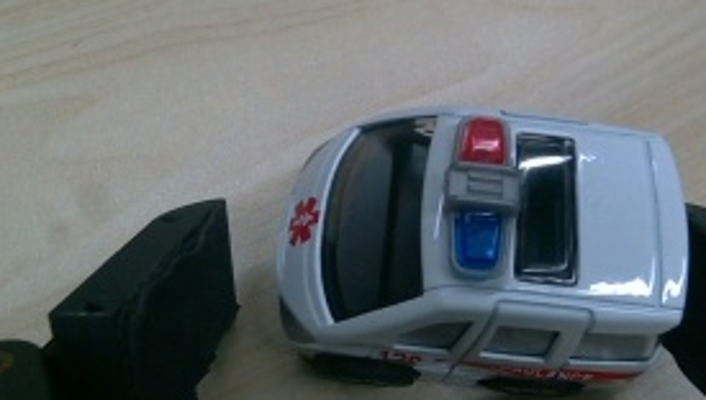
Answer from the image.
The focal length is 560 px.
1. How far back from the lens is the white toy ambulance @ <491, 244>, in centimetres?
7.2 centimetres
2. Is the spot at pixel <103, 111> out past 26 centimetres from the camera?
no
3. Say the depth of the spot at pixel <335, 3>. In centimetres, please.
13.5 centimetres
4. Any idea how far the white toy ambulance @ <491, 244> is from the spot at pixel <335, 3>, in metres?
0.085 metres
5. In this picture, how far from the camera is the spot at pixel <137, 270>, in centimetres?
7.2 centimetres
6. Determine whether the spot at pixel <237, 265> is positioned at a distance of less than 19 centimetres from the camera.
yes
